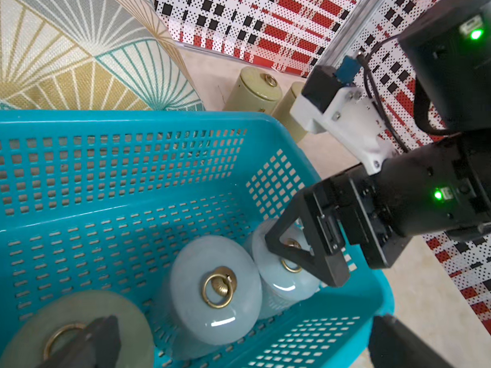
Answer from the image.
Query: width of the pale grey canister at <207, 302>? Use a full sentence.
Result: For the pale grey canister at <207, 302>, the width is 7.7 centimetres.
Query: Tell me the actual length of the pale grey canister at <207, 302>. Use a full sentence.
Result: The real-world length of the pale grey canister at <207, 302> comes to approximately 10.9 centimetres.
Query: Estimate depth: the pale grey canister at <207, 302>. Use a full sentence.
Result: From the look of it, the pale grey canister at <207, 302> is 20.0 centimetres from the camera.
